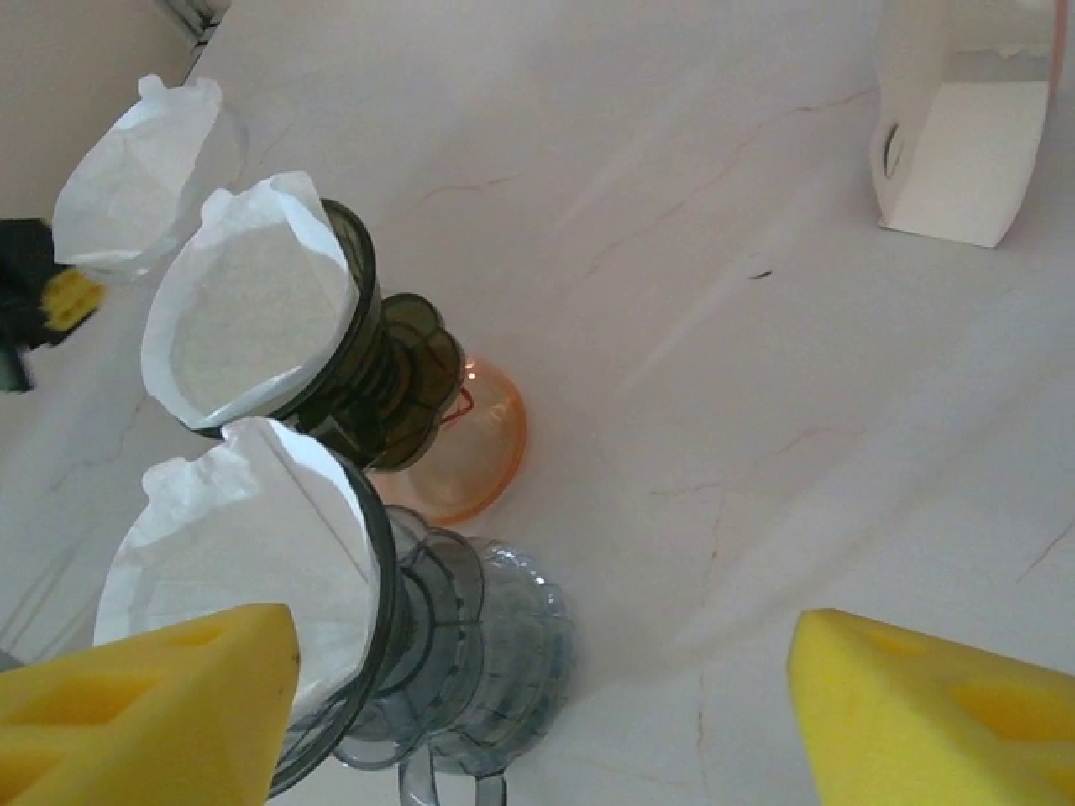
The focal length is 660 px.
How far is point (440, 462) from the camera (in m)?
0.390
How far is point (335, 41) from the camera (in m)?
0.641
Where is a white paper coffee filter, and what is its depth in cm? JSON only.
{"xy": [252, 311], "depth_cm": 29.2}
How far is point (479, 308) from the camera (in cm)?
43.5
